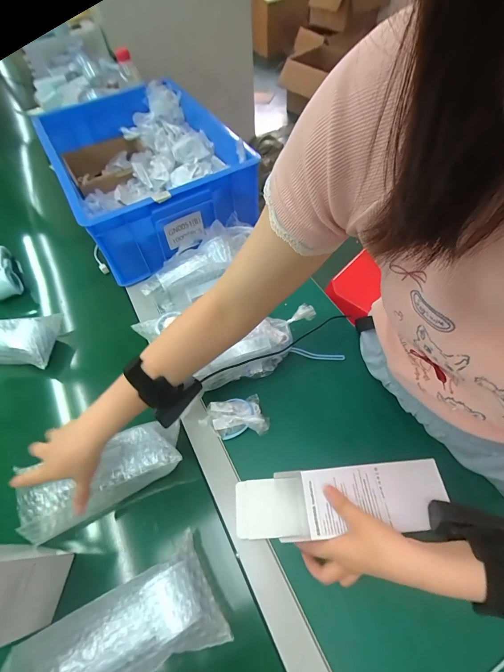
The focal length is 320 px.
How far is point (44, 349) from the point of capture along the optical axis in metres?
0.537

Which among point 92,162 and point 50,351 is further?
point 92,162

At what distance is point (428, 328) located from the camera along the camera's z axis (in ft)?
0.731

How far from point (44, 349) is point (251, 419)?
0.369 meters

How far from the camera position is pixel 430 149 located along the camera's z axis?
137 millimetres

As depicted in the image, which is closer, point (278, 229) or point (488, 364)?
point (488, 364)

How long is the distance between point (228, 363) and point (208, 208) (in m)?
0.314

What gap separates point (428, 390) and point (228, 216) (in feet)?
1.627

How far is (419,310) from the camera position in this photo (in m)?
0.221

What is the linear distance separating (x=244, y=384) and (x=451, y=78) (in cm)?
44.1

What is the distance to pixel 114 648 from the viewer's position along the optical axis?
0.314 metres

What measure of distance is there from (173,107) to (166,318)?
601mm

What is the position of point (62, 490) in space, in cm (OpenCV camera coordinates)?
(-24.5, 20.0, 41.1)

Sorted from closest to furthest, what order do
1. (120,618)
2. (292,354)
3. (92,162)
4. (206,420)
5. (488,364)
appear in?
(488,364) < (120,618) < (206,420) < (292,354) < (92,162)

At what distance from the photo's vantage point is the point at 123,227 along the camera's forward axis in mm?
545

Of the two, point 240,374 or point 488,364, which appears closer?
point 488,364

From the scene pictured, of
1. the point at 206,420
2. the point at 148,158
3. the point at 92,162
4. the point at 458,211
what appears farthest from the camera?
the point at 92,162

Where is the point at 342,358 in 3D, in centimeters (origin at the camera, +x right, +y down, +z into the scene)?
(15.3, 3.8, 53.7)

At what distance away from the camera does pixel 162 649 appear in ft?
1.049

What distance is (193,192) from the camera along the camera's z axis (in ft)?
1.828

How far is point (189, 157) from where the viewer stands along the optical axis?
27.79 inches

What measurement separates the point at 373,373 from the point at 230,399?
227 millimetres

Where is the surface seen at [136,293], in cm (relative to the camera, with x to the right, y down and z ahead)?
(-23.6, -8.8, 65.2)
